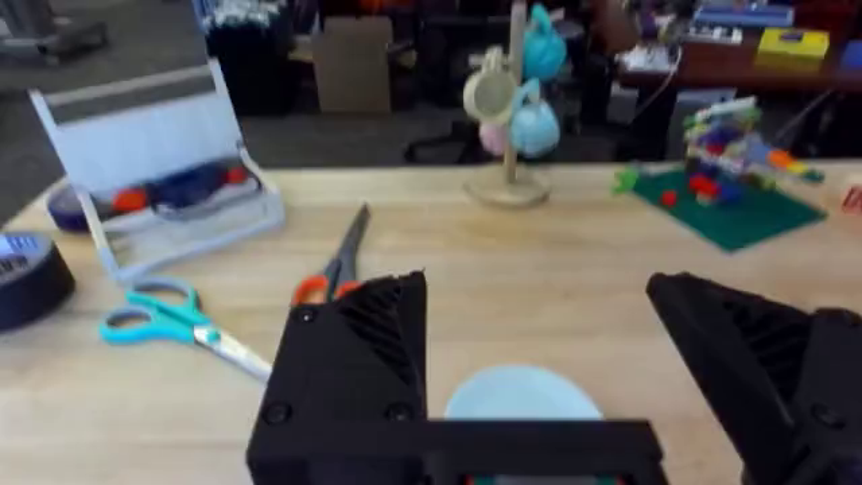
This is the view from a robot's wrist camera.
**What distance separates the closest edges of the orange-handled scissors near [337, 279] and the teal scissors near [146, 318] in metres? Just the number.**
0.061

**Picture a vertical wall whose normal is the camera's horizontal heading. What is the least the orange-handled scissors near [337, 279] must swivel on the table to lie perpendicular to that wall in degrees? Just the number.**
20

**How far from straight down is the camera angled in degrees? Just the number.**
54

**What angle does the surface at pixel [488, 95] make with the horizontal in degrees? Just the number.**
69

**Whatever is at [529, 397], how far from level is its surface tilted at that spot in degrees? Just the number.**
6

